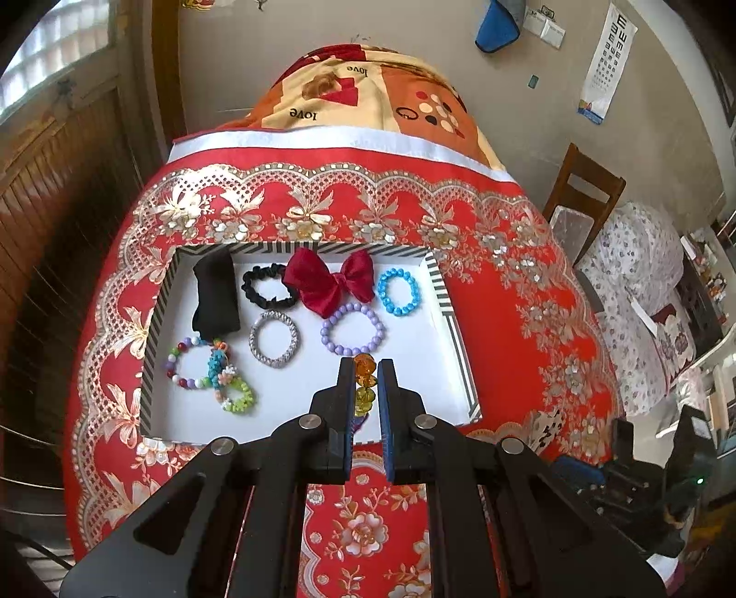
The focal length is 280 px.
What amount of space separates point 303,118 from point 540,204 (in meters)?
1.069

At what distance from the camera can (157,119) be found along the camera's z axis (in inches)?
18.39

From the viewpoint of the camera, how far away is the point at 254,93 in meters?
0.582

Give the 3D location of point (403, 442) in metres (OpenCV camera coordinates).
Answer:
(0.011, 0.039, 0.072)

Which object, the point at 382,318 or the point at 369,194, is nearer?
the point at 382,318

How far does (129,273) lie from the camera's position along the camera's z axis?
0.965 ft

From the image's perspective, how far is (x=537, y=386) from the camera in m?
0.322

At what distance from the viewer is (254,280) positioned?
325 mm

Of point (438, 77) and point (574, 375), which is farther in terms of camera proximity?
point (438, 77)

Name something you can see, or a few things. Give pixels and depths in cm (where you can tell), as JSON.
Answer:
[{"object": "wooden door", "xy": [60, 184]}, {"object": "red bow", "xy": [329, 281], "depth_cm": 32.0}, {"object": "patterned blanket", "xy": [368, 88], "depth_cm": 48.9}, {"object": "red floral cloth", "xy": [506, 299], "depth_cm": 39.3}, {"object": "wooden chair", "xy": [584, 193], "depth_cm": 82.2}, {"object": "white striped-rim tray", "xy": [442, 285], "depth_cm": 33.3}]

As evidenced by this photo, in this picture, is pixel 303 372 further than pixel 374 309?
No

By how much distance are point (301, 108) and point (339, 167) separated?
6.27 inches

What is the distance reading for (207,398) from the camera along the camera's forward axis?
242 mm

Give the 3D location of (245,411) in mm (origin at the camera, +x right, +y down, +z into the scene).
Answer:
(-116, 108, 246)

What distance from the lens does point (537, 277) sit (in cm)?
44.0

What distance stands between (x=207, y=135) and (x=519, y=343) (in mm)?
618

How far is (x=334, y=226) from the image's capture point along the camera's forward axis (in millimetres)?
405

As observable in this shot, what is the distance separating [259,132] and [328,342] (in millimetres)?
388
